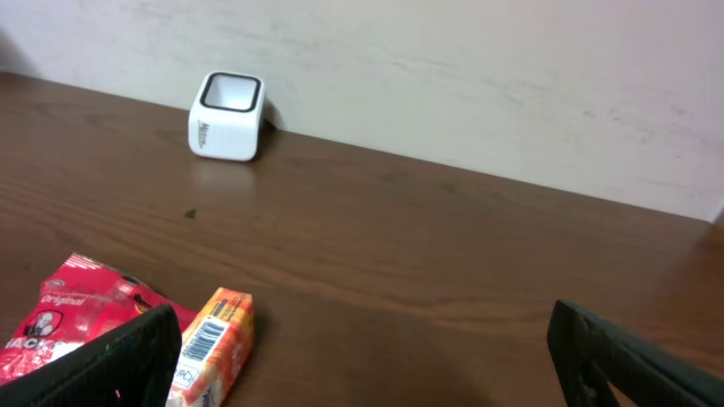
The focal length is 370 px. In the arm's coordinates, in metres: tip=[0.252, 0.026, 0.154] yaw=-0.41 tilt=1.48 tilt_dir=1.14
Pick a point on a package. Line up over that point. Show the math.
Package: at (220, 332)
Spot straight below the gripper: below the image
Error right in the image ≈ -0.067 m
Error up in the image ≈ 0.083 m
Image right, in the arm's axes = (cos(yaw), sin(yaw)) = (cos(-0.41), sin(-0.41)) = (0.917, -0.399)
Image up, in the arm's axes = (-sin(yaw), cos(yaw)) = (0.399, 0.917)
Move = error right · image right + error up · image up = -0.067 · (0.917, -0.399) + 0.083 · (0.399, 0.917) = (-0.028, 0.103) m
New position = tip + move = (0.252, 0.026) + (-0.028, 0.103) = (0.224, 0.129) m
Distance to move = √((-0.028)² + 0.103²) = 0.107 m
Already lined up (within 0.02 m)? 0.107 ≥ 0.02, so no
